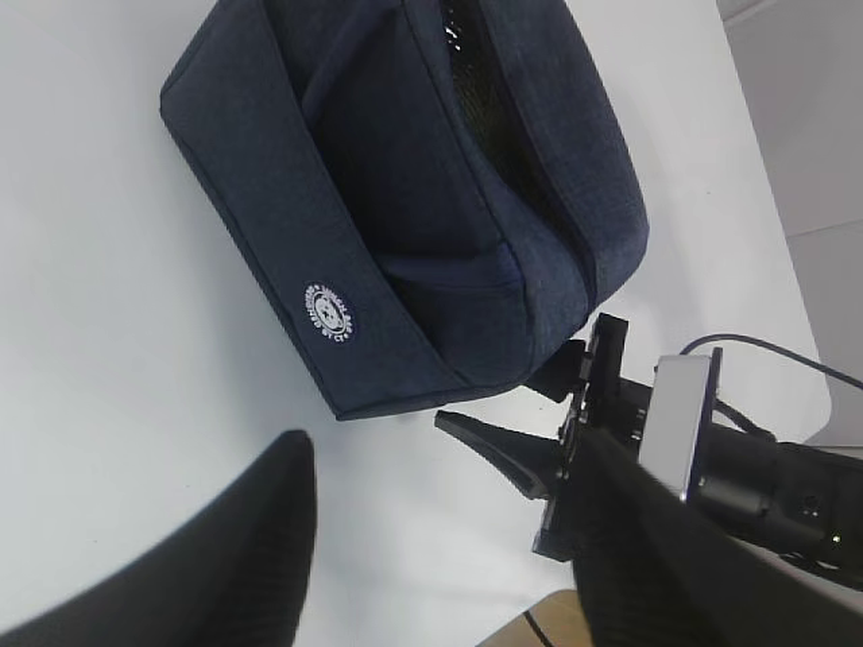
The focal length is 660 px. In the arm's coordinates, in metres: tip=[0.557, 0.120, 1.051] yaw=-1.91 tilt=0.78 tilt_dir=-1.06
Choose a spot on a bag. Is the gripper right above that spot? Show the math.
Bag: at (411, 165)
Going straight down, the gripper lands at: (140, 440)
Error right in the image ≈ 0.066 m
Error up in the image ≈ 0.117 m
Image right, in the arm's axes = (cos(yaw), sin(yaw)) = (cos(-1.91), sin(-1.91)) = (-0.333, -0.943)
Image up, in the arm's axes = (-sin(yaw), cos(yaw)) = (0.943, -0.333)
Move = error right × image right + error up × image up = 0.066 × (-0.333, -0.943) + 0.117 × (0.943, -0.333) = (0.088, -0.101) m
Goal = tip + move = (0.557, 0.120) + (0.088, -0.101) = (0.645, 0.019) m
Distance to move = √(0.088² + (-0.101)²) = 0.134 m
Lined up (within 0.02 m)? 0.134 ≥ 0.02, so no
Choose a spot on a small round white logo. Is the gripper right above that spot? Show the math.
Small round white logo: at (331, 317)
Going straight down, the gripper lands at: (140, 440)
Error right in the image ≈ 0.075 m
Error up in the image ≈ 0.065 m
Image right, in the arm's axes = (cos(yaw), sin(yaw)) = (cos(-1.91), sin(-1.91)) = (-0.333, -0.943)
Image up, in the arm's axes = (-sin(yaw), cos(yaw)) = (0.943, -0.333)
Move = error right × image right + error up × image up = 0.075 × (-0.333, -0.943) + 0.065 × (0.943, -0.333) = (0.036, -0.092) m
Goal = tip + move = (0.557, 0.120) + (0.036, -0.092) = (0.593, 0.028) m
Distance to move = √(0.036² + (-0.092)²) = 0.099 m
Lined up (within 0.02 m)? 0.099 ≥ 0.02, so no
